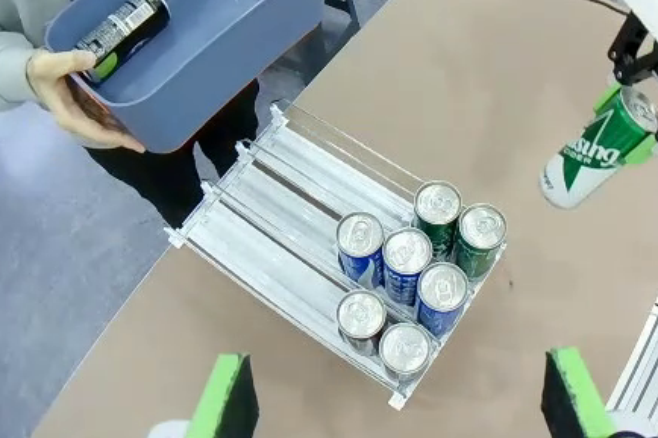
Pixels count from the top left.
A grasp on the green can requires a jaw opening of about 4.6 cm.
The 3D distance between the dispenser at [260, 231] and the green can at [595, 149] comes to 44.4 cm.
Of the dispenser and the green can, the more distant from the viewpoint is the dispenser.
